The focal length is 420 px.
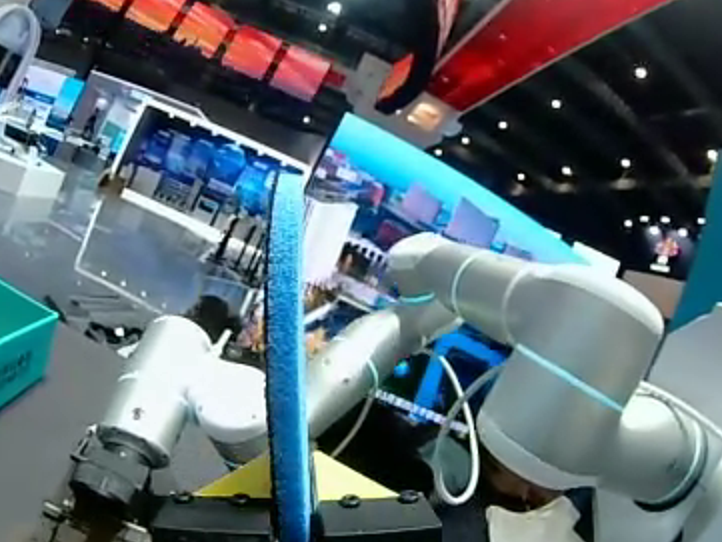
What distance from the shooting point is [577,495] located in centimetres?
166.9

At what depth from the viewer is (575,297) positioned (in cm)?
31.1

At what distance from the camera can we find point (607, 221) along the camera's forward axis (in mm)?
7360

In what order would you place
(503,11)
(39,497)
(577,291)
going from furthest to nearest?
(503,11) > (39,497) > (577,291)

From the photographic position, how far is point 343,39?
21.476 feet

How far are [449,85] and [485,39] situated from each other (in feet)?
4.312

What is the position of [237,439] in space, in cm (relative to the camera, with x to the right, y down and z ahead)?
(-13.2, 18.2, 42.0)

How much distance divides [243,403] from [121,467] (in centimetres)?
15.3

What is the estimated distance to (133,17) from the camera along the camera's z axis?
5.626 m

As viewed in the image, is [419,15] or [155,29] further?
[155,29]

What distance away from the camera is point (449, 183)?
90.23 inches

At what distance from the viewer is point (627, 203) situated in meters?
6.888

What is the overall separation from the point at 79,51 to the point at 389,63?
5460 mm

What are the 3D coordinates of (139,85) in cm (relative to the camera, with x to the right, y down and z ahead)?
(-374.8, -333.7, 615.2)

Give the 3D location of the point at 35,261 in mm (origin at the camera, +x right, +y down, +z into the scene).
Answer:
(-2780, -135, 2863)

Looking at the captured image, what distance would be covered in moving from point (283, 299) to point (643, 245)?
8.878 meters

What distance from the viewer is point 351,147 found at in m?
2.174

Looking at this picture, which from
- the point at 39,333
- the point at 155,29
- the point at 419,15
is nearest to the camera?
the point at 39,333

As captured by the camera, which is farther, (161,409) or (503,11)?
(503,11)

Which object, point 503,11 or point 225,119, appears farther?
point 225,119

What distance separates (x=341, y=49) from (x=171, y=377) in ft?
24.431

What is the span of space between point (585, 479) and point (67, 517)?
501 mm

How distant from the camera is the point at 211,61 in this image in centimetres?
646.0
